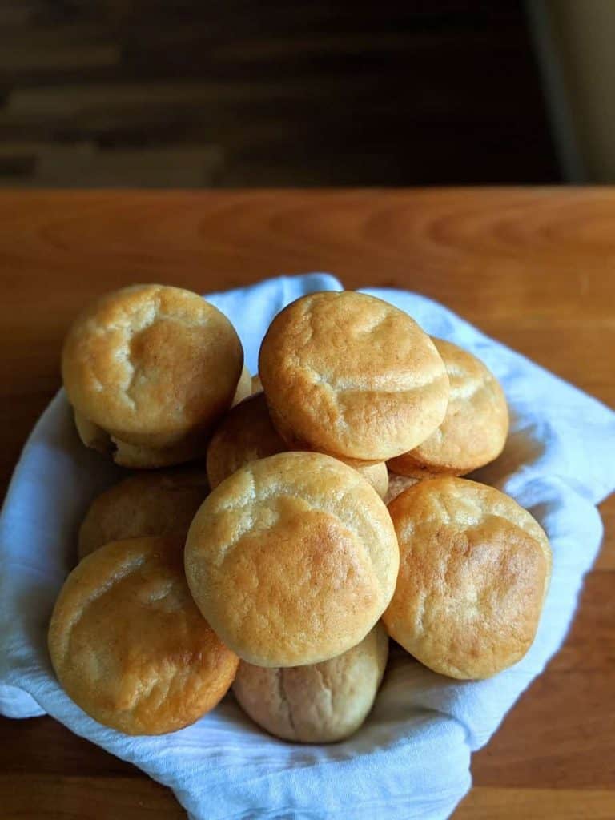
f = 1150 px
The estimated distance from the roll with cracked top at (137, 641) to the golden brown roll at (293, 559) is 6.7 centimeters.
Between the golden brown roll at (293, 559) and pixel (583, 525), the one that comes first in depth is the golden brown roll at (293, 559).
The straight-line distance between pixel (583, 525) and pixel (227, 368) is 16.0 centimeters.
